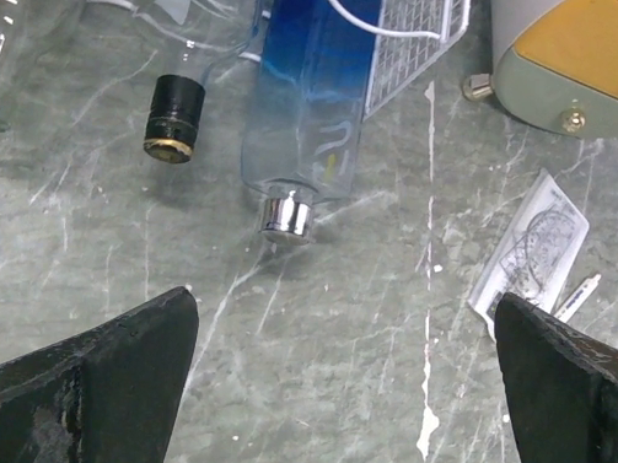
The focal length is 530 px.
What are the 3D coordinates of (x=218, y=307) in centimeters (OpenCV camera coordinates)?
(-6.0, 5.1, 36.5)

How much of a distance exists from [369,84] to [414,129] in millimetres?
68

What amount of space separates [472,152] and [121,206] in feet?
1.01

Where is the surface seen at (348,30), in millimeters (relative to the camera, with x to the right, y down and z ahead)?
(29, -142, 374)

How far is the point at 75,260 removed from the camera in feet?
1.11

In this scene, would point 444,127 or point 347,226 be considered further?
point 444,127

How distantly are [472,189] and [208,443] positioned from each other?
30.6 centimetres

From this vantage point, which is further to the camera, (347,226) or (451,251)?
(451,251)

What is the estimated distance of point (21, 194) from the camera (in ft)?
1.10

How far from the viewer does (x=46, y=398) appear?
85 millimetres

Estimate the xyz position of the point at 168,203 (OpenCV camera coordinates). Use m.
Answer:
(-0.092, -0.019, 0.368)

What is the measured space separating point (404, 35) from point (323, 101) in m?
0.07

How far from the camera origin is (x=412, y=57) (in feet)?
1.18

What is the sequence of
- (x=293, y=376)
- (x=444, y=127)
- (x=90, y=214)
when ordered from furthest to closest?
(x=444, y=127) → (x=293, y=376) → (x=90, y=214)

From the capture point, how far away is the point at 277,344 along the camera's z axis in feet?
1.23

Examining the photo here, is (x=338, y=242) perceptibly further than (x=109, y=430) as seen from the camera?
Yes

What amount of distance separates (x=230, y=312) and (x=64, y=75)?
0.19 meters

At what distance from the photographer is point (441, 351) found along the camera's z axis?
42.6 cm

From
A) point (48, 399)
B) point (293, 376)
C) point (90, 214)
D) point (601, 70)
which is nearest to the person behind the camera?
point (48, 399)

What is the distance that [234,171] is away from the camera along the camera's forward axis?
391 millimetres

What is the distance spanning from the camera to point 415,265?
1.423 ft

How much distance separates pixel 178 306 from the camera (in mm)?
139

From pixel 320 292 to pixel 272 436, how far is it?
10.5cm
